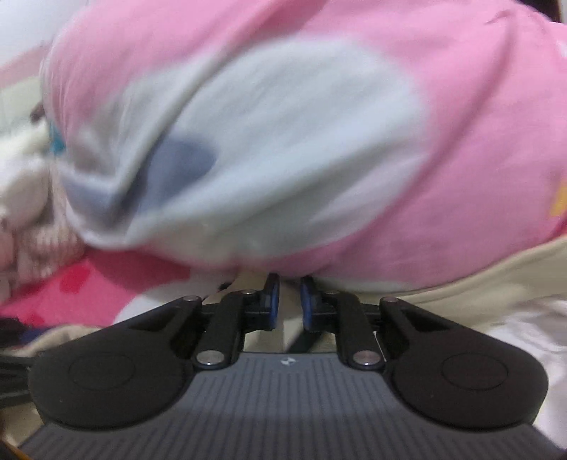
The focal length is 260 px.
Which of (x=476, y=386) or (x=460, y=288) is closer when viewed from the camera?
(x=476, y=386)

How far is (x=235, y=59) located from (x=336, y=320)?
0.129 metres

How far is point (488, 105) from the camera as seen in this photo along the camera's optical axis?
112mm

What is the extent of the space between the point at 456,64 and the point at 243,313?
0.548 feet

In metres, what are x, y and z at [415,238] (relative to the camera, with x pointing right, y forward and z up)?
(0.067, 0.129, -0.009)

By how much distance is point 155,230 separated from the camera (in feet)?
0.525

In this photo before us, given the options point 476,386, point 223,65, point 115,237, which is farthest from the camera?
point 115,237

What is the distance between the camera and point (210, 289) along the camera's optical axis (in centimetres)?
19.9

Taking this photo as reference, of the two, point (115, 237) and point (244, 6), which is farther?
point (115, 237)

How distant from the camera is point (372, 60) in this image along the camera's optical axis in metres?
0.111

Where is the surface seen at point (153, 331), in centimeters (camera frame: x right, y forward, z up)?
(-4.0, 6.7, -3.2)

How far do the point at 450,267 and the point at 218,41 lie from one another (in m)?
0.183

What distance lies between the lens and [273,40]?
0.381 feet

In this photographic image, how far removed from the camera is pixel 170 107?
0.127 metres

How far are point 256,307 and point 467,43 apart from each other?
0.654 feet

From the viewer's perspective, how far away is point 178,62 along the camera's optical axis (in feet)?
0.396

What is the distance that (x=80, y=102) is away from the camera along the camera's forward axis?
6.02 inches
